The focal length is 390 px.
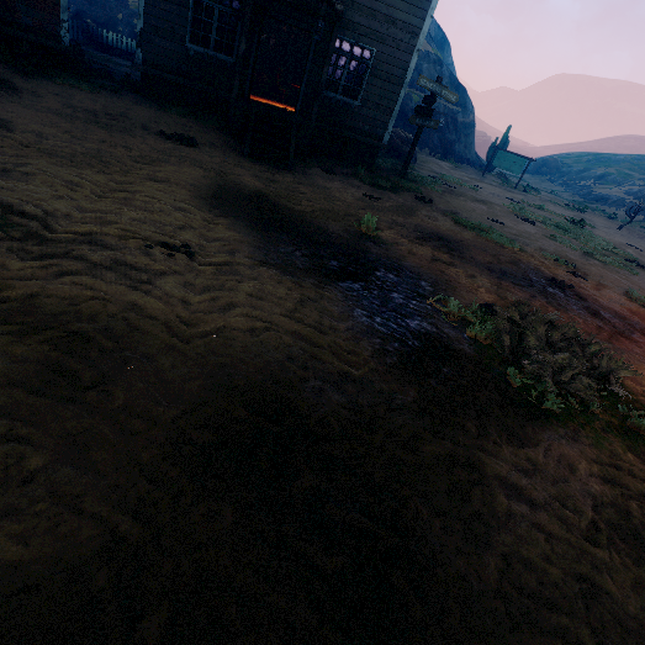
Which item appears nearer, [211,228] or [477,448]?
[477,448]

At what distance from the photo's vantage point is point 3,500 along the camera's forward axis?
170 cm

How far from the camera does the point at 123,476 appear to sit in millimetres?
1971

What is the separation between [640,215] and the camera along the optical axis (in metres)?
36.3

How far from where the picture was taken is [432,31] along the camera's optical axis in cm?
4511

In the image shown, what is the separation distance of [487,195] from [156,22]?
51.1 ft

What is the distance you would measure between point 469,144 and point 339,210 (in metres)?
33.1

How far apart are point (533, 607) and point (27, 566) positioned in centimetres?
247

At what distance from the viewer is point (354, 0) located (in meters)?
11.8

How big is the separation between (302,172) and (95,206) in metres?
7.05

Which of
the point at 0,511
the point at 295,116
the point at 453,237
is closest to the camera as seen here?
the point at 0,511

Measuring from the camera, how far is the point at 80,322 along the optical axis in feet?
9.12

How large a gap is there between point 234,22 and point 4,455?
13.6m

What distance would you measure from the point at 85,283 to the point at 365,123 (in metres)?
12.5

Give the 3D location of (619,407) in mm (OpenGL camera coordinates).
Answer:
(3167, -920, -4334)

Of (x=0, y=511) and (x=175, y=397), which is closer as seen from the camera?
(x=0, y=511)

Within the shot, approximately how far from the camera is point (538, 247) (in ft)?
39.5

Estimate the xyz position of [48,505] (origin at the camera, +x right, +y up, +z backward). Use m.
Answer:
(-1.27, -0.85, -1.74)

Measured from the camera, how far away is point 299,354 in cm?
326

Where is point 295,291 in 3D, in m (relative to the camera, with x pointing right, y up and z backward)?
(-0.30, 0.33, -4.29)

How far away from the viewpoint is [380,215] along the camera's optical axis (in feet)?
29.5

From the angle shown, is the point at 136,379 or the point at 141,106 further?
the point at 141,106

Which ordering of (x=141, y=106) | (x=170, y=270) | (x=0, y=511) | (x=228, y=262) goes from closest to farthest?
1. (x=0, y=511)
2. (x=170, y=270)
3. (x=228, y=262)
4. (x=141, y=106)
